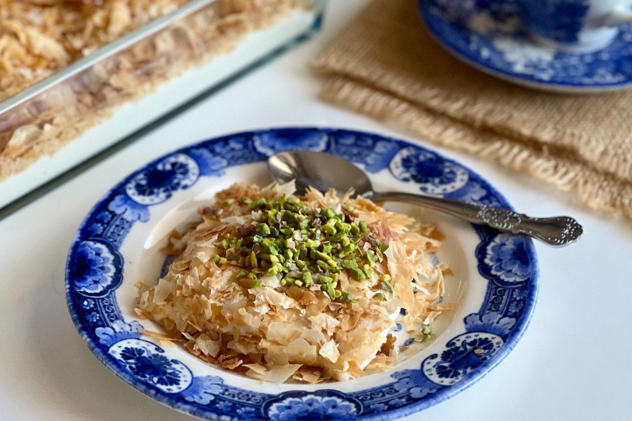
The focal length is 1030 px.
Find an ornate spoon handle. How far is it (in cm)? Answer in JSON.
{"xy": [494, 218], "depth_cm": 40.4}
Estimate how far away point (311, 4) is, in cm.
56.2
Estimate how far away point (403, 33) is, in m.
0.57
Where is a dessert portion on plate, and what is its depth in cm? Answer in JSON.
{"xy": [298, 284], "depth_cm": 36.0}
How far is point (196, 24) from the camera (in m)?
0.49
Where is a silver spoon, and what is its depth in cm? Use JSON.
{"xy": [359, 181], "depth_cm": 43.5}
